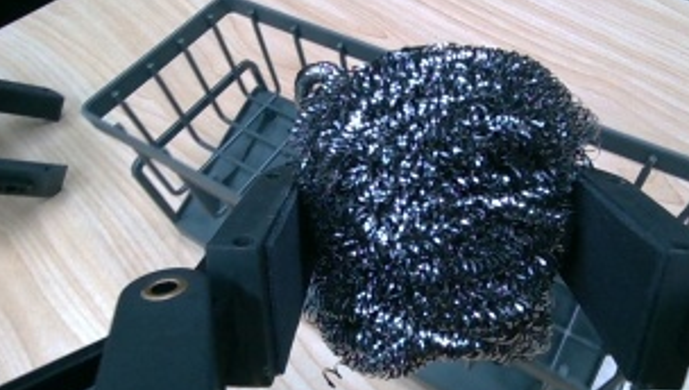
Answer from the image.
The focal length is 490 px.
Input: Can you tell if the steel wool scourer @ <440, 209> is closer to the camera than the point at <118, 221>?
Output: yes
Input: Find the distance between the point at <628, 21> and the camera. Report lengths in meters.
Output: The camera is 0.339 m from the point at <628, 21>.
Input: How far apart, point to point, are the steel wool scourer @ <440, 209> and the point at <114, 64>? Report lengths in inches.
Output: The distance is about 15.5 in.
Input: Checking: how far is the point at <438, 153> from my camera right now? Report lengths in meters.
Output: Around 0.077 m.
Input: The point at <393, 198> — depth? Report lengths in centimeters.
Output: The camera is 7.7 cm from the point at <393, 198>.
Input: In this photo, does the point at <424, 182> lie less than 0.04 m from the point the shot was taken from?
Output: no
